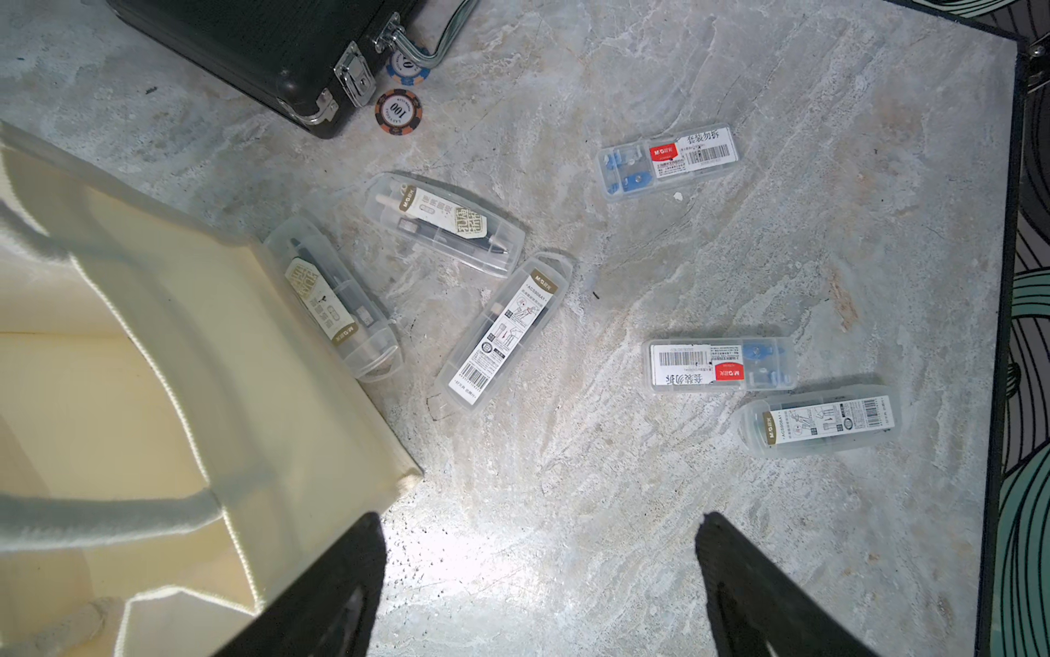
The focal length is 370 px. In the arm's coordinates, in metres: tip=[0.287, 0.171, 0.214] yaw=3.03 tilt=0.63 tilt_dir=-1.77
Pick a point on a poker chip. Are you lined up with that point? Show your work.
Poker chip: at (398, 109)
Where the gripper would land if it went straight down: (516, 435)
Gap right in the picture ≈ -0.110 m
Gap up in the picture ≈ 0.264 m
Picture right, in the arm's axes = (cos(yaw), sin(yaw)) = (cos(3.03), sin(3.03)) = (-0.994, 0.111)
Picture up, in the arm's axes = (-sin(yaw), cos(yaw)) = (-0.111, -0.994)
Move = gap right × picture right + gap up × picture up = -0.110 × (-0.994, 0.111) + 0.264 × (-0.111, -0.994) = (0.080, -0.275) m
New position = tip + move = (0.287, 0.171) + (0.080, -0.275) = (0.367, -0.104) m
Distance to move = √(0.080² + (-0.275)²) = 0.286 m
Lined up (within 0.02 m)? 0.286 ≥ 0.02, so no
